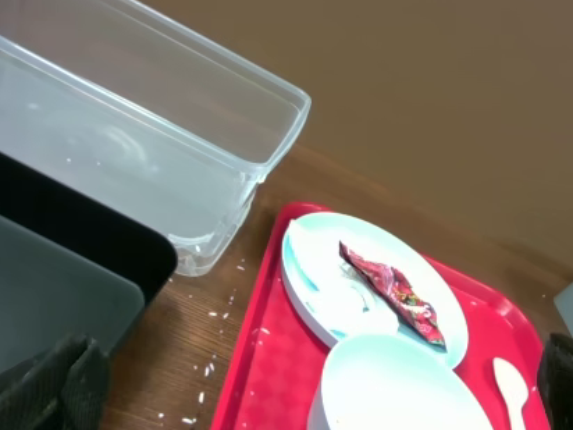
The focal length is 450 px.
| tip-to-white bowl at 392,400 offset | 4.6 centimeters to the right / 17.7 centimeters down / 13.6 centimeters forward |
